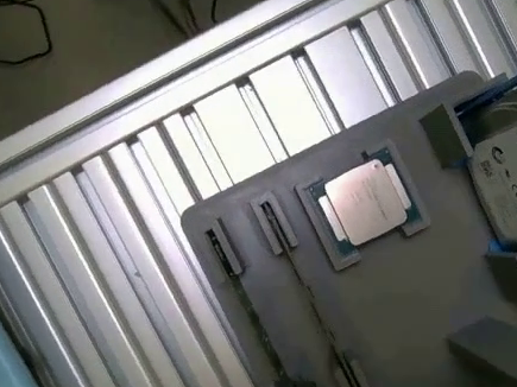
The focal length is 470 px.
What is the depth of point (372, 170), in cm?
27.6
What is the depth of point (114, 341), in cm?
30.4
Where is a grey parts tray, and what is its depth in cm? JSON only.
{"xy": [395, 294], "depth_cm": 29.2}
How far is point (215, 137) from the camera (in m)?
0.298
